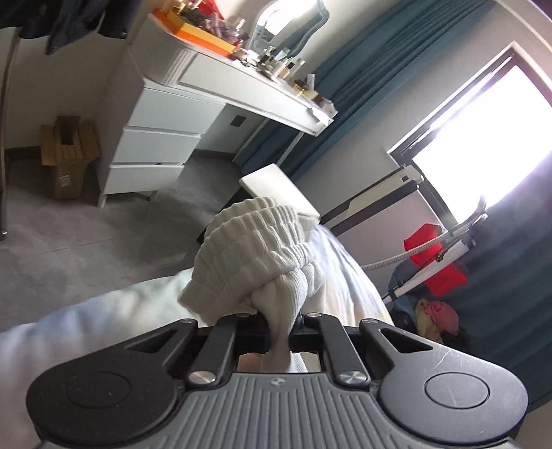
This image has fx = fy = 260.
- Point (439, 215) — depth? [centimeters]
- 143.3 centimeters
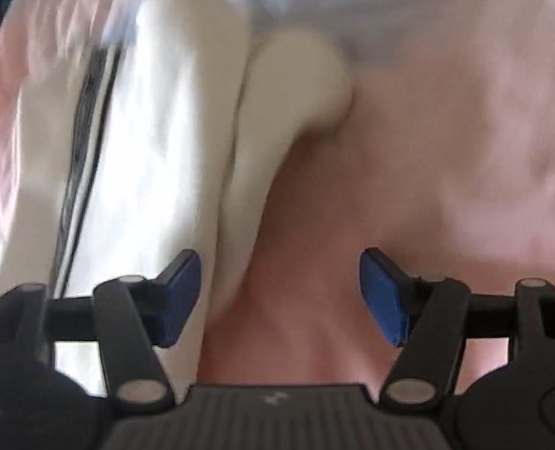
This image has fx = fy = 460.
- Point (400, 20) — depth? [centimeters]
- 19.1 centimeters
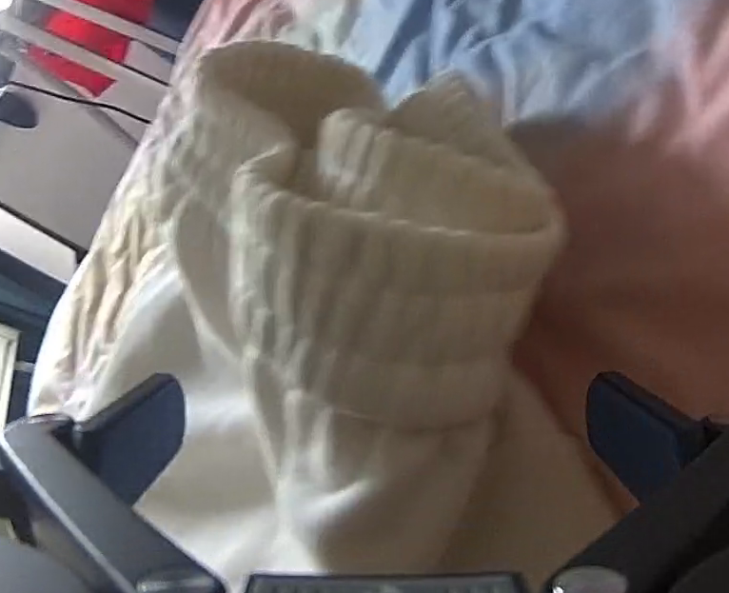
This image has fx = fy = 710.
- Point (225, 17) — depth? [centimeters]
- 60.5 centimeters
